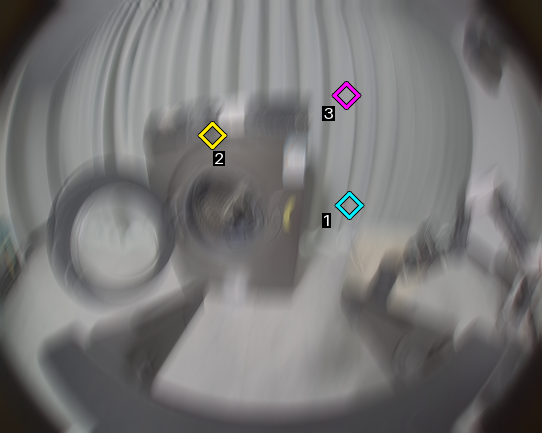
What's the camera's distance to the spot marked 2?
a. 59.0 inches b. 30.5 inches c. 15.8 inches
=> c
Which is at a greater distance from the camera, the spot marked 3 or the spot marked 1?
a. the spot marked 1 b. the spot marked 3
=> a
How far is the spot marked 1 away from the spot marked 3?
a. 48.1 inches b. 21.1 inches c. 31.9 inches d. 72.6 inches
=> c
